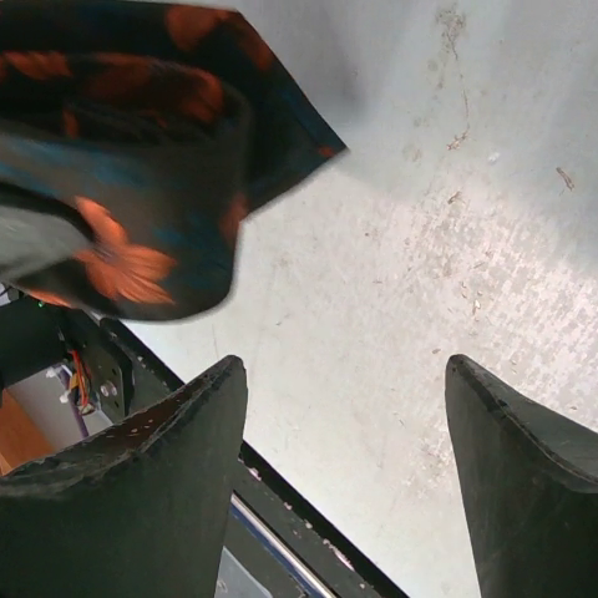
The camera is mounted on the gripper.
distance gripper fingertips→the fabric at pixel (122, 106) in inches? 3.8
